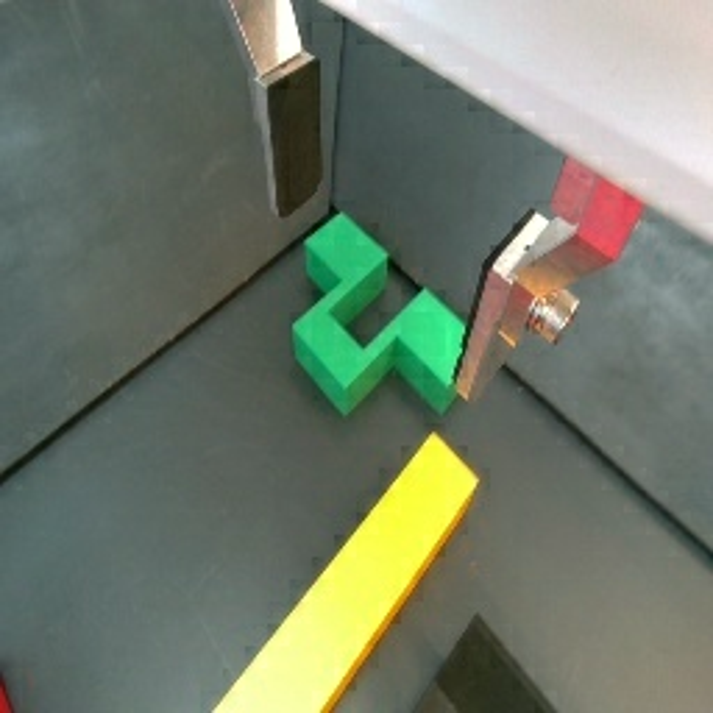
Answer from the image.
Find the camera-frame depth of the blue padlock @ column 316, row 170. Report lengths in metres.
Not visible

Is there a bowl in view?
No

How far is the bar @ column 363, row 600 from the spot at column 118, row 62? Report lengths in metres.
0.320

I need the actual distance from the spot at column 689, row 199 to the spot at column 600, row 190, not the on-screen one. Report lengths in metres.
0.036

